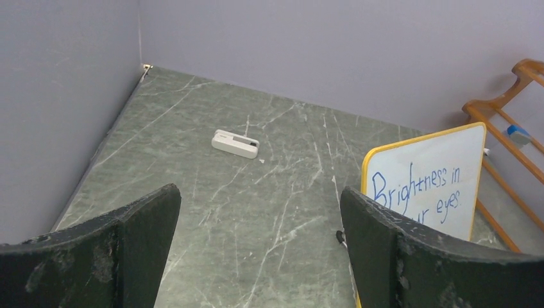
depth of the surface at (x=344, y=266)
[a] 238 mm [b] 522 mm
b
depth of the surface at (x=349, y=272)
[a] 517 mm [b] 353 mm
a
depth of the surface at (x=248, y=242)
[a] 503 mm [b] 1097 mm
a
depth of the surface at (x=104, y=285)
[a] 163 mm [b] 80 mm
b
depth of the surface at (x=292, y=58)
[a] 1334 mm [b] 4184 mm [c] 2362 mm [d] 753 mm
d
